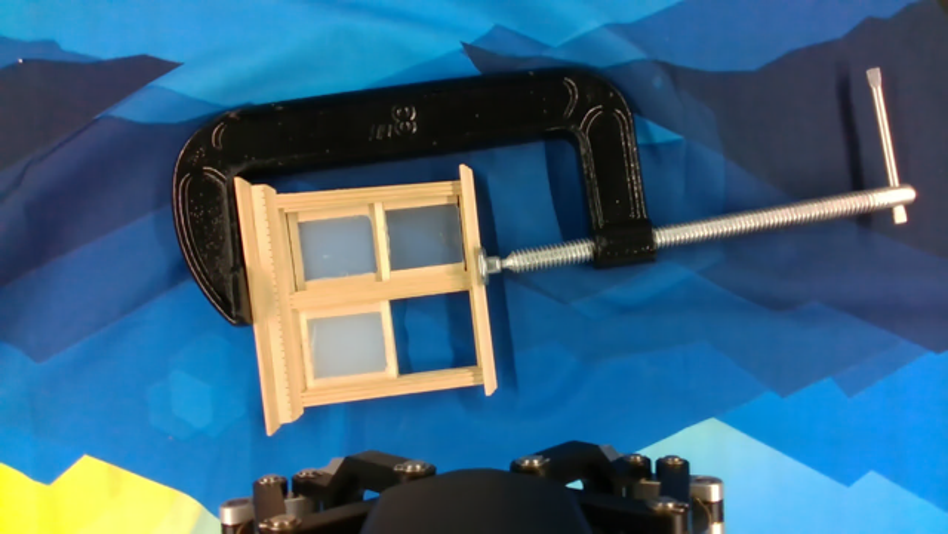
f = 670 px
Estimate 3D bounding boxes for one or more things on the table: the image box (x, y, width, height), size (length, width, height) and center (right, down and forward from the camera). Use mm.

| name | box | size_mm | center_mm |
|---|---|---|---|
| wooden miniature window frame | [236, 165, 262, 270] | [152, 150, 24] | [-68, 17, 434] |
| black C-clamp | [173, 70, 482, 255] | [295, 133, 33] | [-41, -51, 429] |

